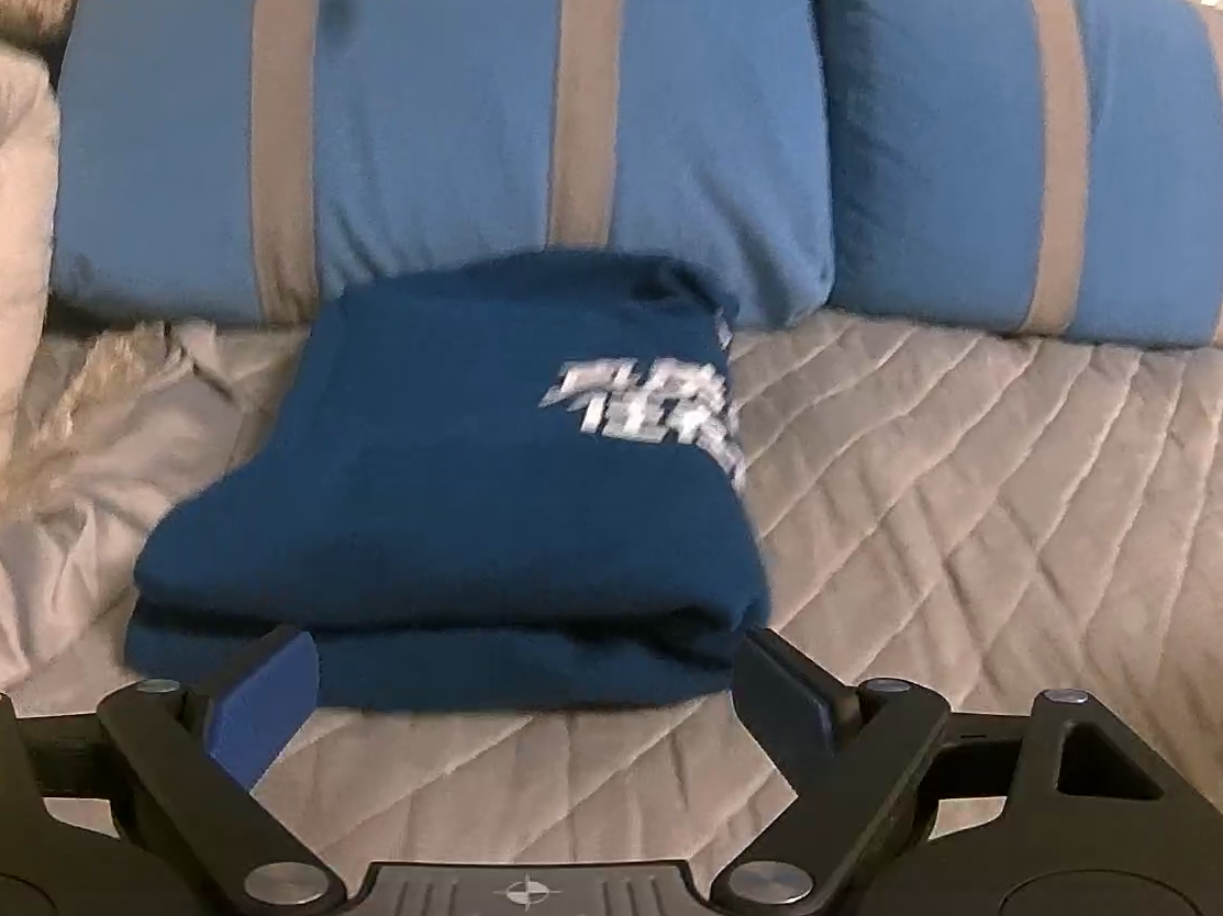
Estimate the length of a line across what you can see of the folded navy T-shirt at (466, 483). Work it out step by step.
Physical size ~ 21.8 cm
Opposite edges: (213, 483), (742, 483)
Apparent size = 742 - 213 = 529 px
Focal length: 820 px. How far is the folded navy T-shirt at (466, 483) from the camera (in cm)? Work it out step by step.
Distance from the camera = focal length * physical size / apparent size = 820 * 21.8 / 529 = 33.8 cm
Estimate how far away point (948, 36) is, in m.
0.501
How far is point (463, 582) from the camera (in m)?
0.277
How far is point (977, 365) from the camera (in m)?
0.552
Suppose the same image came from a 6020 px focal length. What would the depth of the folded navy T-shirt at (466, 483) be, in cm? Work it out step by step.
Distance from the camera = focal length * physical size / apparent size = 6020 * 21.8 / 529 = 248.1 cm
